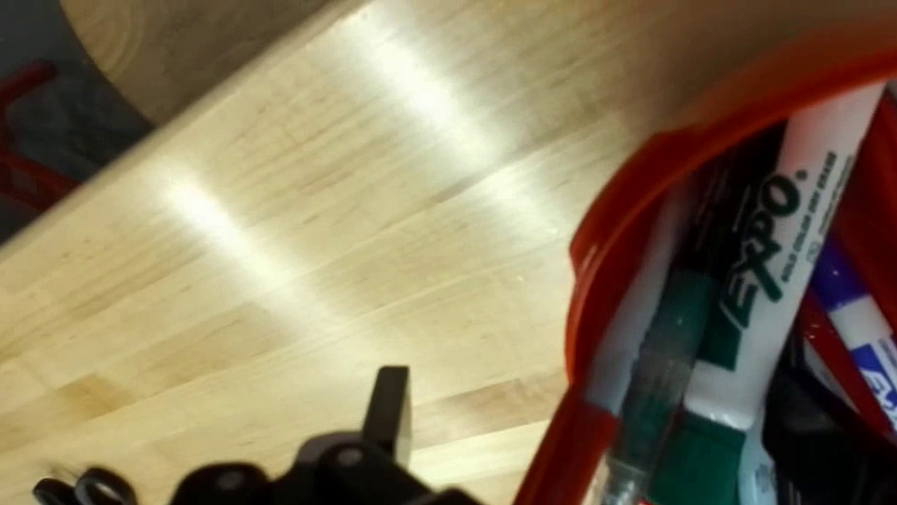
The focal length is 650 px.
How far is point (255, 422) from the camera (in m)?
0.33
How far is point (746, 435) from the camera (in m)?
0.16
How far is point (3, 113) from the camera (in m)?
1.37
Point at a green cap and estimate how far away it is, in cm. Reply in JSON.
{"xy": [696, 471], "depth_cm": 15.7}
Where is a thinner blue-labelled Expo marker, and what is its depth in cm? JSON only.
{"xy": [849, 304], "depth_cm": 16.5}
